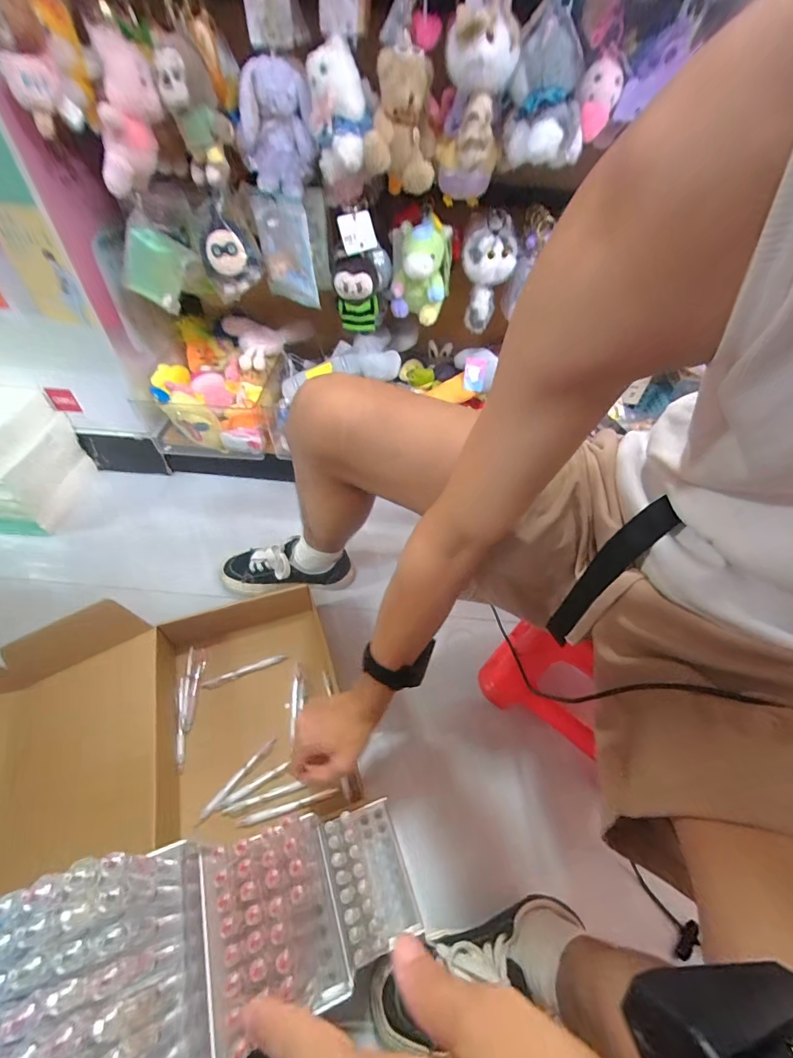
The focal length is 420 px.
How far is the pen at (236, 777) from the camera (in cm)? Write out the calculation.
Opposite edges: (274, 740), (199, 821)
Actual size across the line of sight: about 16.5 cm
Apparent size = sqrt((274 - 199)^2 + (821 - 740)^2) = 110 px
Distance = focal length * actual size / apparent size = 420 * 16.5 / 110 = 63.0 cm
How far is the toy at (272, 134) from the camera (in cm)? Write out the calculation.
Opposite edges: (266, 53), (286, 197)
Actual size across the line of sight: about 21.7 cm
Apparent size = sqrt((286 - 266)^2 + (197 - 53)^2) = 145 px
Distance = focal length * actual size / apparent size = 420 * 21.7 / 145 = 62.9 cm
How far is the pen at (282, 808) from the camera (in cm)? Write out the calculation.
Opposite edges: (238, 823), (339, 791)
Actual size across the line of sight: about 15.4 cm
Apparent size = sqrt((339 - 238)^2 + (823 - 791)^2) = 106 px
Distance = focal length * actual size / apparent size = 420 * 15.4 / 106 = 61.0 cm
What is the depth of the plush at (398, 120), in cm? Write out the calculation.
Opposite edges: (398, 47), (397, 194)
Actual size across the line of sight: about 21.4 cm
Apparent size = sqrt((398 - 397)^2 + (194 - 47)^2) = 147 px
Distance = focal length * actual size / apparent size = 420 * 21.4 / 147 = 61.1 cm
